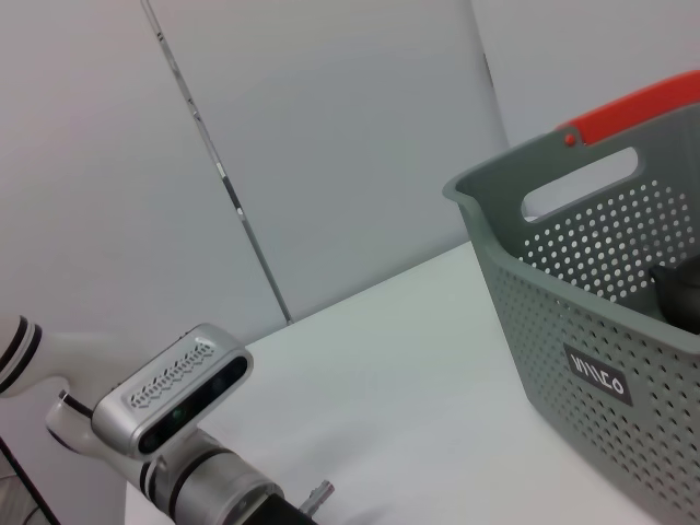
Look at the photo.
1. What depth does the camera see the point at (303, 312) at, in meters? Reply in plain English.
The point at (303, 312) appears at a camera distance of 0.888 meters.
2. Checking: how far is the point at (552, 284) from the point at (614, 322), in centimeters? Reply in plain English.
As the crow flies, the point at (552, 284) to the point at (614, 322) is 5.3 centimeters.
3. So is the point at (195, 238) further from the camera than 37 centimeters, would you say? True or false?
True.
